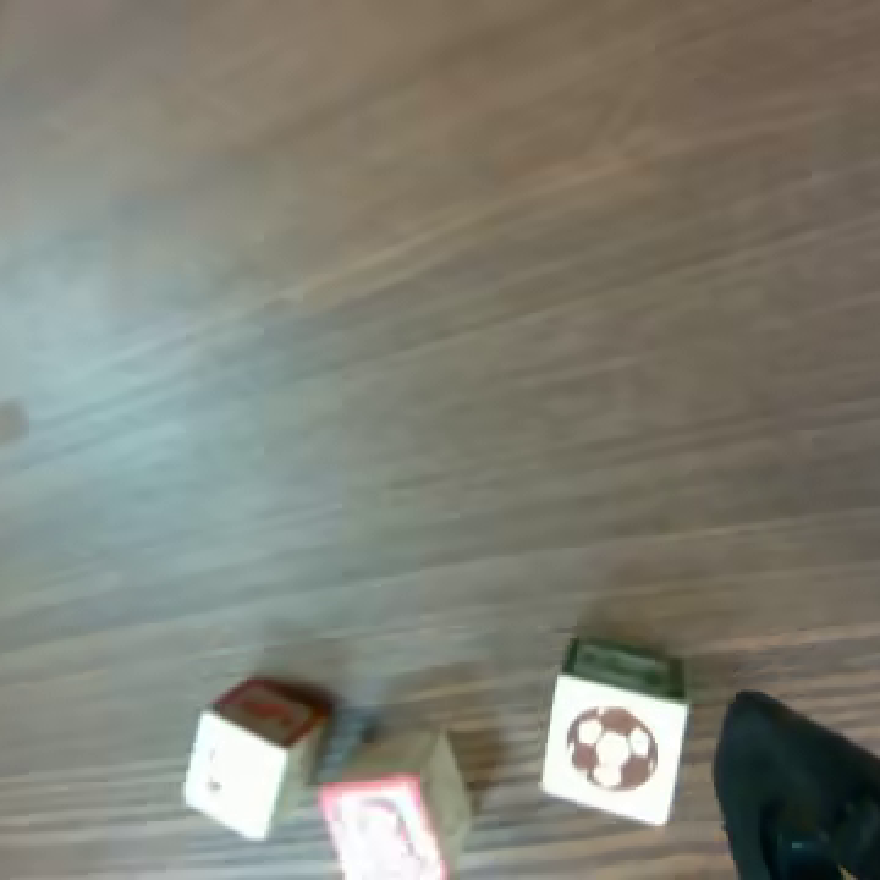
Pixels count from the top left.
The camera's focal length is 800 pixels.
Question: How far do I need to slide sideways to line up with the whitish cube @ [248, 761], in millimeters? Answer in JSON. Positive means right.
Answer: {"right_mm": -25}

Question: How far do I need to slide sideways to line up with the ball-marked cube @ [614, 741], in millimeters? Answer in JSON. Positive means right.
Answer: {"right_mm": 66}

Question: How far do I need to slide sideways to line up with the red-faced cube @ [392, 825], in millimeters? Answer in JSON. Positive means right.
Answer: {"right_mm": 15}

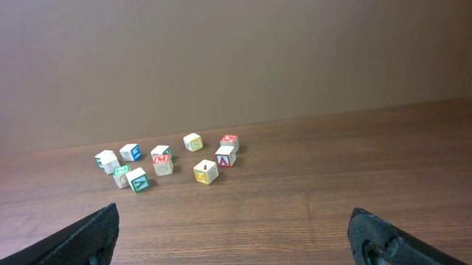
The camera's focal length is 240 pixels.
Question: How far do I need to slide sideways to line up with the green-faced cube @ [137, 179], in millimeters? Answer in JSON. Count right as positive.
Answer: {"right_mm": -177}

